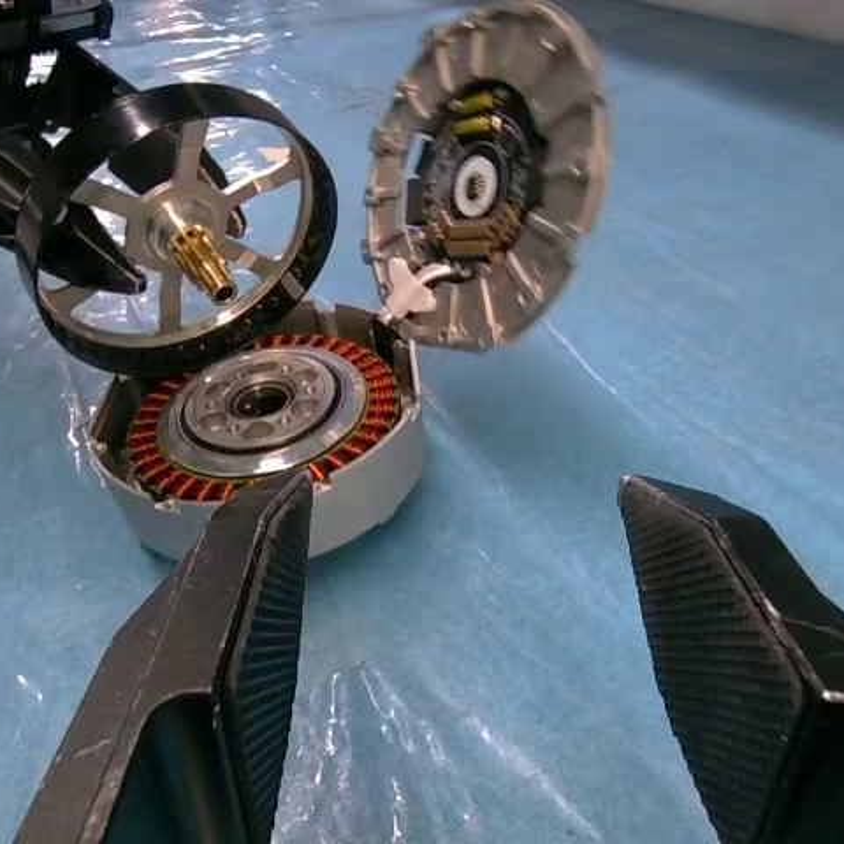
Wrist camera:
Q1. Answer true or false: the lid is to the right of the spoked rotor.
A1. true

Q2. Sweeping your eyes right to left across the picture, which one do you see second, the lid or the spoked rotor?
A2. the spoked rotor

